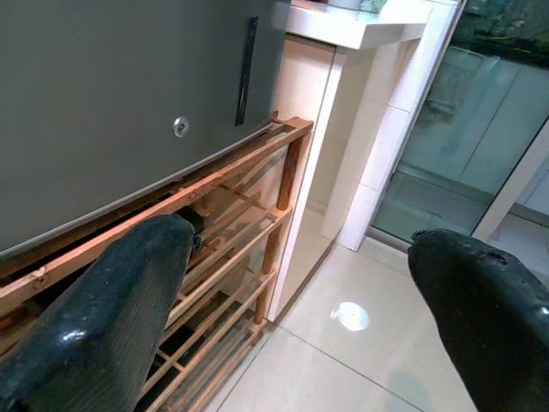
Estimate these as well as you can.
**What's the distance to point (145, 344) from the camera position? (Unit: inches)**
2.8 inches

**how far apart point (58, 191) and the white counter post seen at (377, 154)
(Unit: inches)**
36.7 inches

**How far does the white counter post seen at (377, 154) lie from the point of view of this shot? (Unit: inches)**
41.0 inches

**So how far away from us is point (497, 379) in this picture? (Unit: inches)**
2.7 inches

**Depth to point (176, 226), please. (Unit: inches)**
3.5 inches

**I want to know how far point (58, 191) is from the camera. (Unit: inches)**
9.7 inches

